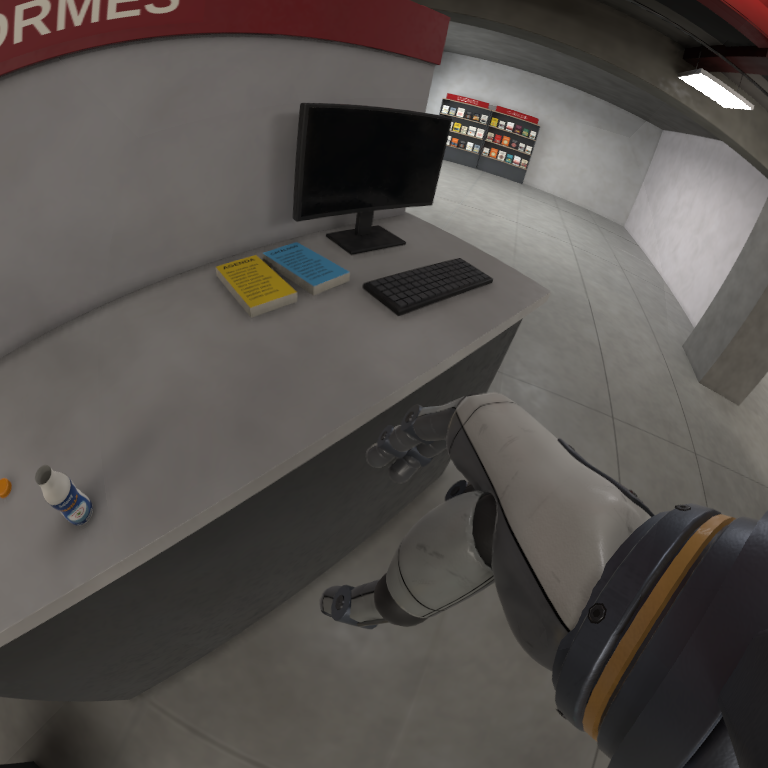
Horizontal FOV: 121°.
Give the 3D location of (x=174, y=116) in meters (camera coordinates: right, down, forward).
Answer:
(-0.431, -0.550, 0.518)

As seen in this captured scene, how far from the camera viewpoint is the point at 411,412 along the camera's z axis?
184mm

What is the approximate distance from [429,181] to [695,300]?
5.472 m

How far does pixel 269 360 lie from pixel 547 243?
5.107 metres

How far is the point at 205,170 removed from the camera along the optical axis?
2.153ft

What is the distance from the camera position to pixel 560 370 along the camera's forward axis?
8.333ft

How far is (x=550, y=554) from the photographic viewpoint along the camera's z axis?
66 millimetres

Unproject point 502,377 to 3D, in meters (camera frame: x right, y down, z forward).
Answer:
(0.799, -0.044, 2.368)

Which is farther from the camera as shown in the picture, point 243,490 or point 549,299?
point 549,299

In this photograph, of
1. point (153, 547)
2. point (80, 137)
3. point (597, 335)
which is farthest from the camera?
point (597, 335)

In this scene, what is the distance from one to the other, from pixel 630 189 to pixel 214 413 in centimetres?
1018.0

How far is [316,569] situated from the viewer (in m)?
1.222

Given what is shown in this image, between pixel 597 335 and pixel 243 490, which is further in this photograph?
pixel 597 335

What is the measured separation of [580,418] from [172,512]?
2424 millimetres

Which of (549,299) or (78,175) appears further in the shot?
(549,299)

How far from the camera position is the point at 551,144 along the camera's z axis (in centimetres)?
685.4

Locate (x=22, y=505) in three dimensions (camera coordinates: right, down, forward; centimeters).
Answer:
(-54.6, 18.3, 33.2)

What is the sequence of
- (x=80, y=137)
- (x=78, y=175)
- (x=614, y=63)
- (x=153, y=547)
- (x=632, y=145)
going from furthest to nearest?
1. (x=632, y=145)
2. (x=614, y=63)
3. (x=78, y=175)
4. (x=80, y=137)
5. (x=153, y=547)

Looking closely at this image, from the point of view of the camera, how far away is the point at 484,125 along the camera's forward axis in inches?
280.55

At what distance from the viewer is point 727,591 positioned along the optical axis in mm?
30

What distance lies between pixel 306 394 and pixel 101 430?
0.354 metres

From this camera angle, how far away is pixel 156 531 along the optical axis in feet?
1.246

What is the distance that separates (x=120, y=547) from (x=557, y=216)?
758.4 cm
